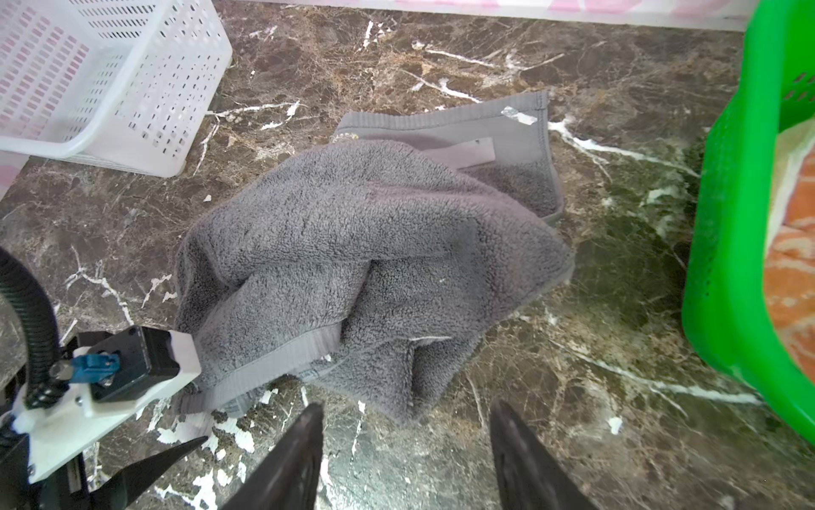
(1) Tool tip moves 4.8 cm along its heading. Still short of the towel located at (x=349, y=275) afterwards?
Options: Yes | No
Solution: Yes
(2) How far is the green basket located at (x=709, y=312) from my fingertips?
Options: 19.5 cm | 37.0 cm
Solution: 19.5 cm
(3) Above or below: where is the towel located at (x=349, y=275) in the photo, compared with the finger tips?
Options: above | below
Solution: above
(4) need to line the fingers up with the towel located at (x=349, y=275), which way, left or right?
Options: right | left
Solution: left
